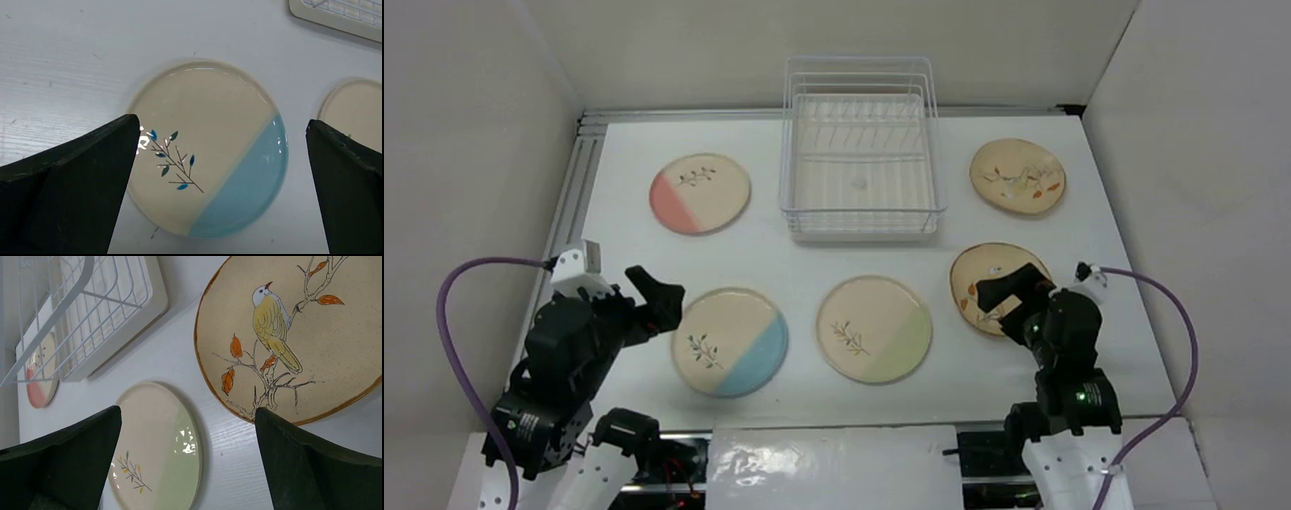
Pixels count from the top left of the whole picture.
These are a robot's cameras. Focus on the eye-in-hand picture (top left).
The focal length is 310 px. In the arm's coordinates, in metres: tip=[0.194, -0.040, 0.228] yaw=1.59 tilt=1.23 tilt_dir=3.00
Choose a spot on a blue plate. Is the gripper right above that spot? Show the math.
Blue plate: at (210, 145)
Going straight down, the gripper lands at: (148, 160)
Gap right in the picture: about 0.069 m
Gap up in the picture: about 0.021 m
Picture right, in the arm's axes = (cos(yaw), sin(yaw)) = (cos(1.59), sin(1.59)) = (-0.019, 1.000)
Picture up, in the arm's axes = (-sin(yaw), cos(yaw)) = (-1.000, -0.019)
Move = gap right * picture right + gap up * picture up = 0.069 * (-0.019, 1.000) + 0.021 * (-1.000, -0.019) = (-0.022, 0.069) m
Target = tip + move = (0.194, -0.040) + (-0.022, 0.069) = (0.172, 0.029) m
Distance to move = sqrt((-0.022)^2 + 0.069^2) = 0.072 m
Lined up (within 0.02 m)? 0.072 >= 0.02, so no
